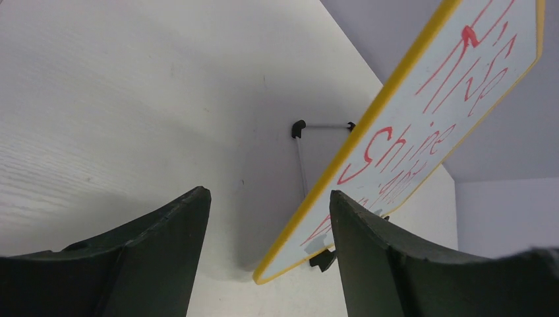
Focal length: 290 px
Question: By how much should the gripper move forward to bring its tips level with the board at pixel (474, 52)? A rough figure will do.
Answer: 9 centimeters

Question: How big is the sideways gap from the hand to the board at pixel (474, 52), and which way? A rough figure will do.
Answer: Right: 13 centimeters

